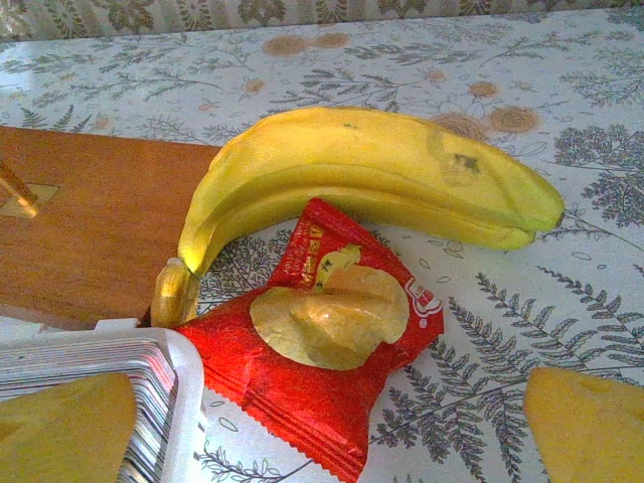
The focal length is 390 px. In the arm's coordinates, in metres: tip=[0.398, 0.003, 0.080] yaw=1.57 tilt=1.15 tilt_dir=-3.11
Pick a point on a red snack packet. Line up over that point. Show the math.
Red snack packet: at (322, 373)
Going straight down, the gripper lands at: (338, 431)
Offset right in the picture: about -0.004 m
Offset up in the picture: about 0.017 m
Picture right, in the arm's axes = (cos(yaw), sin(yaw)) = (cos(1.57), sin(1.57)) = (0.001, 1.000)
Picture up, in the arm's axes = (-sin(yaw), cos(yaw)) = (-1.000, 0.001)
Move = offset right * picture right + offset up * picture up = -0.004 * (0.001, 1.000) + 0.017 * (-1.000, 0.001) = (-0.017, -0.004) m
New position = tip + move = (0.398, 0.003) + (-0.017, -0.004) = (0.381, -0.001) m
Distance to move = sqrt((-0.017)^2 + (-0.004)^2) = 0.017 m
Lined up already (within 0.02 m)? 0.017 < 0.02, so yes
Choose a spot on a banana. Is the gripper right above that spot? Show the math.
Banana: at (372, 176)
Going straight down, the gripper lands at: (338, 431)
Offset right in the picture: about 0.019 m
Offset up in the picture: about 0.095 m
Picture right, in the arm's axes = (cos(yaw), sin(yaw)) = (cos(1.57), sin(1.57)) = (0.001, 1.000)
Picture up, in the arm's axes = (-sin(yaw), cos(yaw)) = (-1.000, 0.001)
Move = offset right * picture right + offset up * picture up = 0.019 * (0.001, 1.000) + 0.095 * (-1.000, 0.001) = (-0.095, 0.019) m
New position = tip + move = (0.398, 0.003) + (-0.095, 0.019) = (0.303, 0.022) m
Distance to move = sqrt((-0.095)^2 + 0.019^2) = 0.097 m
Lined up (within 0.02 m)? 0.097 >= 0.02, so no
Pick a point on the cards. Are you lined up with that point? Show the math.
Cards: at (96, 363)
Going straight down, the gripper lands at: (338, 431)
Offset right in the picture: about -0.067 m
Offset up in the picture: about 0.013 m
Picture right, in the arm's axes = (cos(yaw), sin(yaw)) = (cos(1.57), sin(1.57)) = (0.001, 1.000)
Picture up, in the arm's axes = (-sin(yaw), cos(yaw)) = (-1.000, 0.001)
Move = offset right * picture right + offset up * picture up = -0.067 * (0.001, 1.000) + 0.013 * (-1.000, 0.001) = (-0.013, -0.067) m
New position = tip + move = (0.398, 0.003) + (-0.013, -0.067) = (0.385, -0.064) m
Distance to move = sqrt((-0.013)^2 + (-0.067)^2) = 0.068 m
Lined up (within 0.02 m)? 0.068 >= 0.02, so no
